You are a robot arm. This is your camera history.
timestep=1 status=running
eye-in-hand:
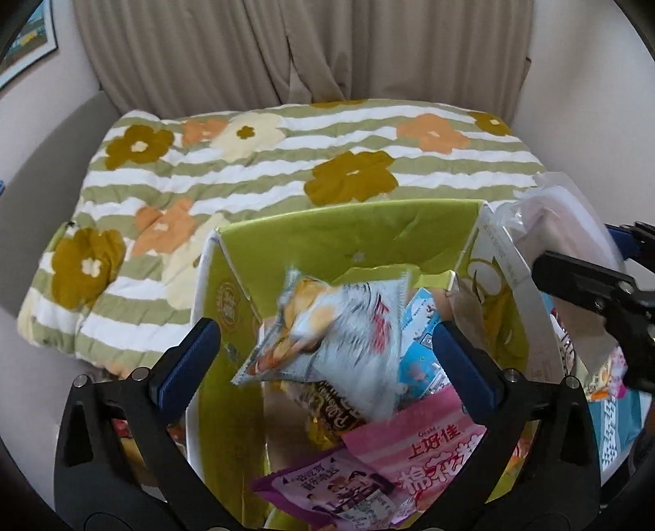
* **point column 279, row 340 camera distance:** 6.2 inches
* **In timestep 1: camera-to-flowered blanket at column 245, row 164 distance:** 28.3 inches
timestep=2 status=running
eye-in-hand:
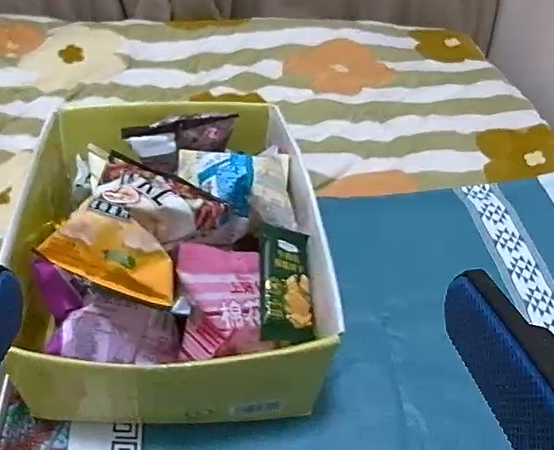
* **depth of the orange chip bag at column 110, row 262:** 13.0 inches
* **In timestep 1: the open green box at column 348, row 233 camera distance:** 8.3 inches
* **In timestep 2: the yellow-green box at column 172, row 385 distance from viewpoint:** 12.9 inches
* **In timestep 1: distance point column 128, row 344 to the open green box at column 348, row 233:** 21.5 inches
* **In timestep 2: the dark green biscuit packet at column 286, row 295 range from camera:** 14.7 inches
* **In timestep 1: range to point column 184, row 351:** 3.0 inches
